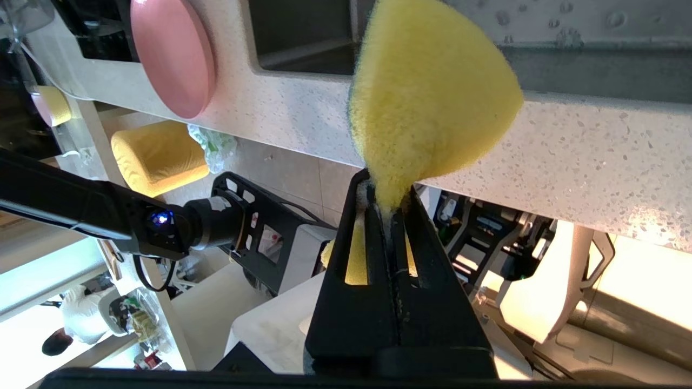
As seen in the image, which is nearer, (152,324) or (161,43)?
(161,43)

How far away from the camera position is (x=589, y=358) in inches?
42.64

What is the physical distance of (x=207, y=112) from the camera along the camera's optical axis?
22.65 inches

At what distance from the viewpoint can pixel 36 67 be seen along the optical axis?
1.025m

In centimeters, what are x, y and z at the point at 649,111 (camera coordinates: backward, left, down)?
(-23.5, -20.5, -5.7)

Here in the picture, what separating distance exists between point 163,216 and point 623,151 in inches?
21.84

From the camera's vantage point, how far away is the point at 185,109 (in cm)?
57.7

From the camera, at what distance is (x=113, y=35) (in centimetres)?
76.2

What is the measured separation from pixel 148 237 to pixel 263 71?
0.948ft

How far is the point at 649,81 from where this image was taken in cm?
27.6

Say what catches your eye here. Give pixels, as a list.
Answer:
- squeezed sponge (433,91)

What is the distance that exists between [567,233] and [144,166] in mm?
2060

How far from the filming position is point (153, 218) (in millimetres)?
511

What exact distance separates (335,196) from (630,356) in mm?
1250

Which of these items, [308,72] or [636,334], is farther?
[636,334]

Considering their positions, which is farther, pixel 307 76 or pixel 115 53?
pixel 115 53

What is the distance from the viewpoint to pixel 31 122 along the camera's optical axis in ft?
4.054

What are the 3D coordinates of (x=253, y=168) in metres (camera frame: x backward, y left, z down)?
(-2.093, 0.564, -0.159)
